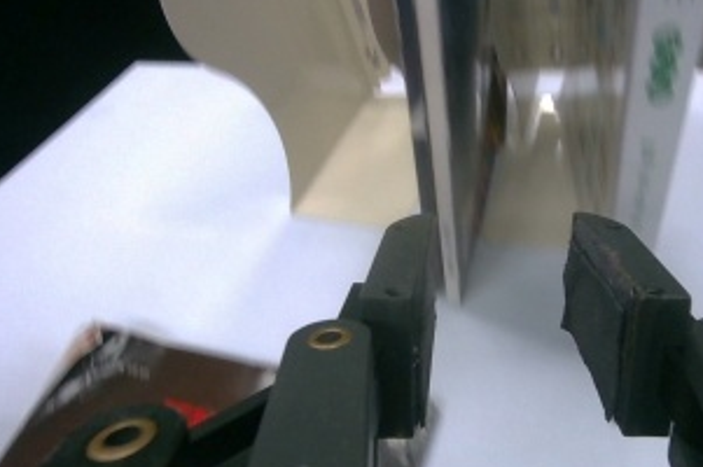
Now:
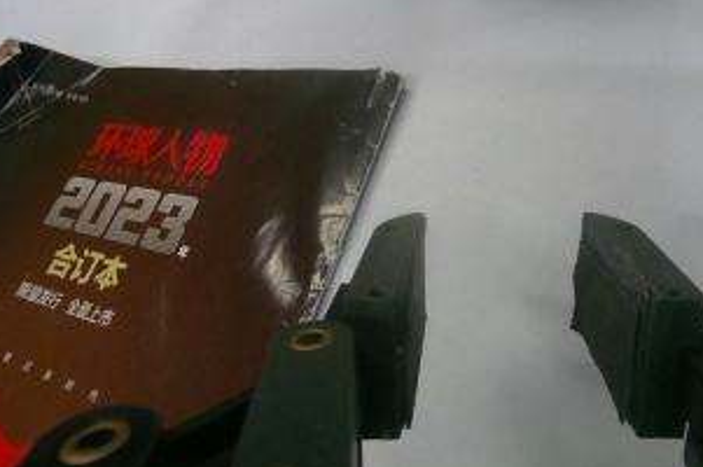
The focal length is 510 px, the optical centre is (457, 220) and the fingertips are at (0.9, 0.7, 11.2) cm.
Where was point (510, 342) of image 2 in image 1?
out of view
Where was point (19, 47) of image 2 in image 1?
[102, 337]
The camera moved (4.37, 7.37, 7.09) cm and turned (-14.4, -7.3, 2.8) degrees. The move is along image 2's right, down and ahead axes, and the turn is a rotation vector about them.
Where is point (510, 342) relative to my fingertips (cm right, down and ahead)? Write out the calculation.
In image 1: out of view, so can't triangulate
Estimated depth ≈ 12.7 cm
Right of the camera = (x - centre x) × depth / focal length = (510 - 457) × 12.7 / 510 = 1.3 cm
Down from the camera = (y - centre y) × depth / focal length = (342 - 220) × 12.7 / 510 = 3.0 cm
From the fingertips = (right, down, depth) - fingertips = (1.3, 3.0, 12.7) - (0.9, 0.7, 11.2) = (0.4, 2.3, 1.5) cm
Between the fingers? no
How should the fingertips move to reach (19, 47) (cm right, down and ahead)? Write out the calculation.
In image 1: (102, 337)
Lens distortion: small
With the camera's turn undone = (102, 337) rotated by (14.4, 7.3, -2.8) degrees = (201, 217)
Parallax in x = 201 - 19 = 182 px
Pixels from centre = 201 - 457 = -256 px
Depth = (focal length × move right - pixels from centre × move ahead) / parallax = (510 × 4.37 - (-256) × 7.09) / 182 = (2228.7 - (-1815.04)) / 182 = 4043.74 / 182 = 22.2 cm
Right of the camera ≈ -19.3 cm
Down from the camera ≈ -7.7 cm
From the fingertips = (right, down, depth) - fingertips = (-19.3, -7.7, 22.2) - (0.9, 0.7, 11.2) = (-20.2, -8.4, 11.0) cm
Between the fingers? no
